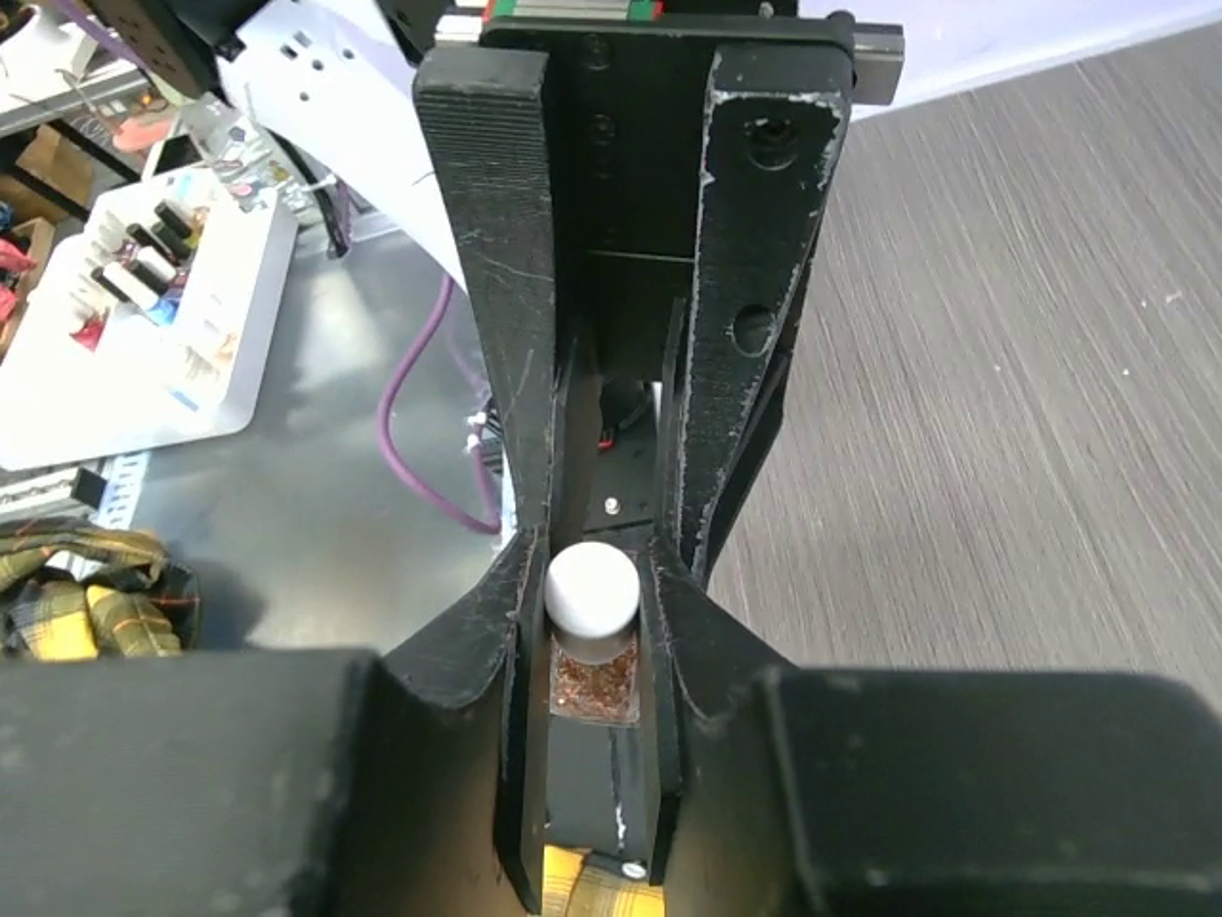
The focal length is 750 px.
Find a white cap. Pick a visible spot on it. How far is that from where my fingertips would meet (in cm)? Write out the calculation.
Where the fingertips would meet: at (599, 548), depth: about 14.9 cm
White cap: at (592, 587), depth: about 11.7 cm
Ahead = object depth - fingertip depth = 11.7 - 14.9 = -3.2 cm
Right of the fingertips: about 0.0 cm
Down from the fingertips: about 0.2 cm
Total distance = sqrt(ahead^2 + right^2 + down^2) = sqrt((-3.2)^2 + 0.0^2 + 0.2^2) = 3.2 cm
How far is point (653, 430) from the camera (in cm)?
51.6
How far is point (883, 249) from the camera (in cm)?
55.5
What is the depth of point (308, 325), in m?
0.688
